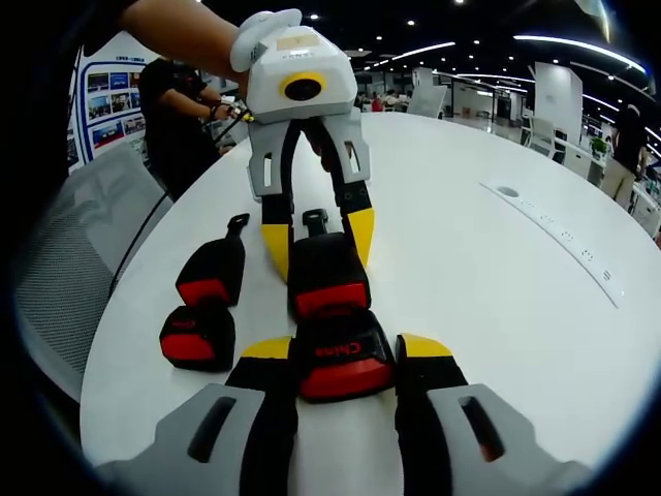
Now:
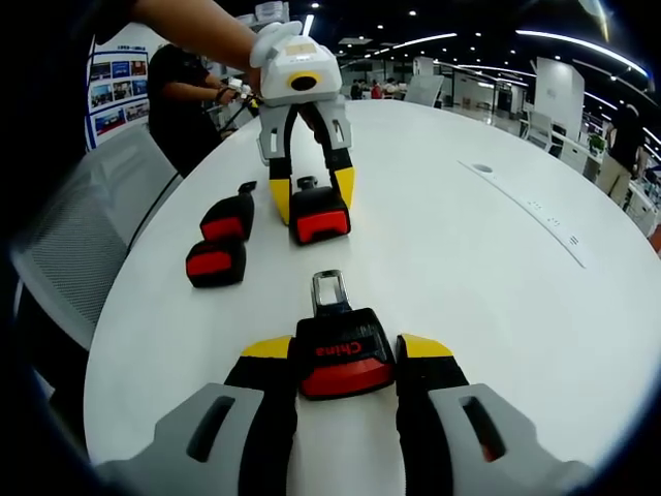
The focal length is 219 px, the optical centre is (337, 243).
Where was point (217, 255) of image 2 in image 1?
[195, 340]
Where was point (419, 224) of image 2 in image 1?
[456, 281]
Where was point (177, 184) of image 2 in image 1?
[166, 209]
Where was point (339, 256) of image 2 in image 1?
hidden
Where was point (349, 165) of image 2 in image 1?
[367, 205]
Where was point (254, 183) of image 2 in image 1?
[247, 217]
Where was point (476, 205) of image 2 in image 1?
[512, 244]
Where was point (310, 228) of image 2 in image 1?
[315, 303]
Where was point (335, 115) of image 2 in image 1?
[348, 134]
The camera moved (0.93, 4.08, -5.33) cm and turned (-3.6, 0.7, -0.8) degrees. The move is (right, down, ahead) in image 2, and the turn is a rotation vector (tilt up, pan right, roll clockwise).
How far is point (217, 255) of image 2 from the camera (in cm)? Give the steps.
In image 1: (195, 340)
Lens distortion: too large to triangulate
Depth ≈ 15.8 cm
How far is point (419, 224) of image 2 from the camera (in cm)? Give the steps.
In image 1: (456, 281)
Lens distortion: too large to triangulate
Depth ≈ 20.9 cm
